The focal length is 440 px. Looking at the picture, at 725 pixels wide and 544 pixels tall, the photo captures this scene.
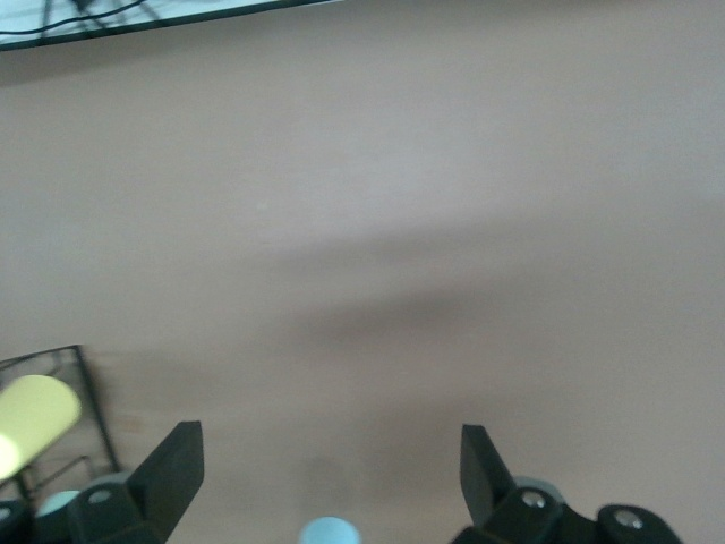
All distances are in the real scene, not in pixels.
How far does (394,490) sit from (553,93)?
1.693 feet

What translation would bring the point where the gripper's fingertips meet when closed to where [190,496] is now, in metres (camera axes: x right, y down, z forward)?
(-0.044, 0.011, -0.026)

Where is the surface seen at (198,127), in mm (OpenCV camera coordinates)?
(-192, -168, 502)

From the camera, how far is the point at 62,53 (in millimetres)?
492

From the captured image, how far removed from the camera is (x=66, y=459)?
564 millimetres

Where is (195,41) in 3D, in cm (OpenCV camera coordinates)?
(-19.1, -26.1, 48.8)

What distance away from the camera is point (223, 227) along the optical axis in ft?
1.699

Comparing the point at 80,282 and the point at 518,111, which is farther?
the point at 80,282

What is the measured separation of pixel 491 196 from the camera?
0.506 meters

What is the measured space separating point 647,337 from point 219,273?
0.522 meters

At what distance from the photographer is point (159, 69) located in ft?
1.617

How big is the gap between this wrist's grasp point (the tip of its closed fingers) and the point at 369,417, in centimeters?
40.3

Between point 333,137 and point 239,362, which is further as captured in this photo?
point 239,362

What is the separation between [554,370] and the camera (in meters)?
0.534

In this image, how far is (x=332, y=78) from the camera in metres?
0.491

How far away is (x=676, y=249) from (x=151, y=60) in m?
0.645

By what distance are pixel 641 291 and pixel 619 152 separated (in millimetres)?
166

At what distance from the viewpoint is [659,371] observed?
0.531 m

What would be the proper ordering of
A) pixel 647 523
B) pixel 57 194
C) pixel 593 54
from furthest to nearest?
pixel 57 194
pixel 593 54
pixel 647 523

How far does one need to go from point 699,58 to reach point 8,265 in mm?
837

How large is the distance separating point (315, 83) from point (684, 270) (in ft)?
1.582

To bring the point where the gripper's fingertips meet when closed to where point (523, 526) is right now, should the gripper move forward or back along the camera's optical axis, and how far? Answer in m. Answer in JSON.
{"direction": "back", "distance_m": 0.068}

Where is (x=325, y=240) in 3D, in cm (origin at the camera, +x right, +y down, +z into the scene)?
(-4.7, -3.9, 51.8)

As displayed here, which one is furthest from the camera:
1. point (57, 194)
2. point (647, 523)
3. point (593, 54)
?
point (57, 194)

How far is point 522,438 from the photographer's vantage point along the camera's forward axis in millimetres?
547

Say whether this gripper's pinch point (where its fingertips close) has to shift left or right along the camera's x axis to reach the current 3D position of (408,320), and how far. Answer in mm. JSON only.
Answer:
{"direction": "right", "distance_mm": 63}

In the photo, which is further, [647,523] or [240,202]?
[240,202]
